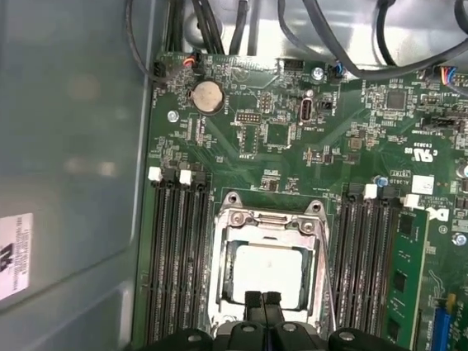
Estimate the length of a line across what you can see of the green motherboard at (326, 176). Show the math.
Physical size ≈ 17.5 cm
Opposite edges: (321, 331), (331, 66)
Size in the image = √((331 - 321)² + (331 - 66)²) = 265 px
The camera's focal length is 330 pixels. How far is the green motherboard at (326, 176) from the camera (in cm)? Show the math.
Distance from the camera = focal length × physical size / size in the image = 330 × 17.5 / 265 = 21.8 cm
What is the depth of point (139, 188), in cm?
22.3
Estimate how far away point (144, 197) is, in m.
0.23
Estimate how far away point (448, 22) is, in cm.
22.0
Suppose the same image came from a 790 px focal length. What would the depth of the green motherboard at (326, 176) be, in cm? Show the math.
Distance from the camera = focal length × physical size / size in the image = 790 × 17.5 / 265 = 52.2 cm
